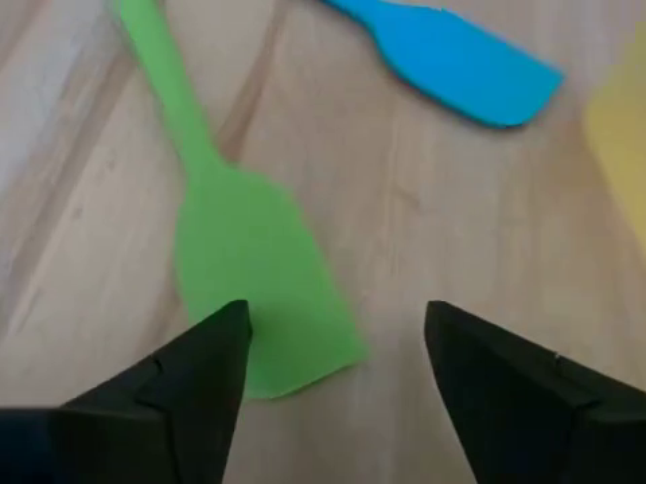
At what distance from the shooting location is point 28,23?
0.151m

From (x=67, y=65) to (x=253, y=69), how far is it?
2.54 inches

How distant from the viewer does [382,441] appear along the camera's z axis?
10.5cm

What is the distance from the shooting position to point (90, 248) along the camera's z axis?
0.390 ft

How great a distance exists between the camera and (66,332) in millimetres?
109

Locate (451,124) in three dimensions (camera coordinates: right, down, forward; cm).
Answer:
(4.1, -3.7, 14.2)

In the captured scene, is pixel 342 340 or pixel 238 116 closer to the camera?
pixel 342 340

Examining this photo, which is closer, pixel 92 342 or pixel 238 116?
pixel 92 342

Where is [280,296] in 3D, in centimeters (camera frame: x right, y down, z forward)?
(-1.1, 1.5, 11.7)

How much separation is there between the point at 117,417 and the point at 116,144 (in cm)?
11.0

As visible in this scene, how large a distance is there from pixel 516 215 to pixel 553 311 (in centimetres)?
2.9

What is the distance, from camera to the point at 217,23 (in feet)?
0.509

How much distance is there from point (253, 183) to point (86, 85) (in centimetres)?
6.9

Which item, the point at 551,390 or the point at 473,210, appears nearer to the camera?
the point at 551,390

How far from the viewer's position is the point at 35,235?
11.9 centimetres

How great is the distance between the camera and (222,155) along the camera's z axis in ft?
0.436

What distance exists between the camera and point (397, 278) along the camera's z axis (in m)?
0.121

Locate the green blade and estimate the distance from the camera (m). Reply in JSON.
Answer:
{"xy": [244, 256], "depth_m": 0.120}
